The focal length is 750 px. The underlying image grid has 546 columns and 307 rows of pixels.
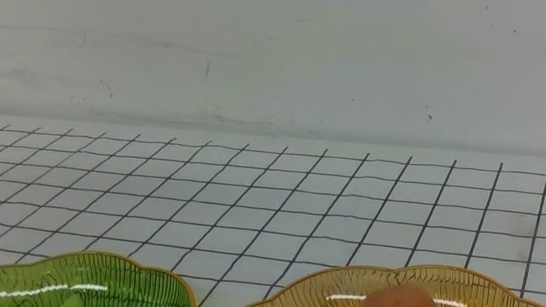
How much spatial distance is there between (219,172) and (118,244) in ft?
0.510

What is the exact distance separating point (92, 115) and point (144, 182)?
0.712 ft

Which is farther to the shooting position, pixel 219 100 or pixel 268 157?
pixel 219 100

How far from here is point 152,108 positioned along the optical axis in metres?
0.949

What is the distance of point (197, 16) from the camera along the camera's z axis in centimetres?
86.3

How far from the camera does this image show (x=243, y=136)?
2.933 feet

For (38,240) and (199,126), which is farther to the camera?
(199,126)

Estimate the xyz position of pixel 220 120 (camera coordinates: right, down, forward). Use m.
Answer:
(-0.062, -0.040, 0.915)

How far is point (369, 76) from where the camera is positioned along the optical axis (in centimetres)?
80.8

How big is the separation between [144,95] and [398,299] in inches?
22.01

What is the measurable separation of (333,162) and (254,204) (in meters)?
0.111

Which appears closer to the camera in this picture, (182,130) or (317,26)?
(317,26)

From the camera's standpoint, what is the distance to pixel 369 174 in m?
0.769

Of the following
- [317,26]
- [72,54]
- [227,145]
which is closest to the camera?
[317,26]

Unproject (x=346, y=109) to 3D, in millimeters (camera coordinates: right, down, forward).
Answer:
(81, -49, 839)

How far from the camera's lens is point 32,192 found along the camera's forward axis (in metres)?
0.817

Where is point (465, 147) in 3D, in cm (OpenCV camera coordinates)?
(20.6, -0.7, 79.7)

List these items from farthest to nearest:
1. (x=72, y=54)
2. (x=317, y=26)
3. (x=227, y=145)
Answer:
(x=72, y=54) > (x=227, y=145) > (x=317, y=26)

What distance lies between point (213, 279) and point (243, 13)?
0.332 metres

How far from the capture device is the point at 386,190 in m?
0.734

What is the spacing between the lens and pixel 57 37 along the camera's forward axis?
956 millimetres

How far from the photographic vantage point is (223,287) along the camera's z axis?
614 mm

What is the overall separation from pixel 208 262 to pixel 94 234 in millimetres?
131
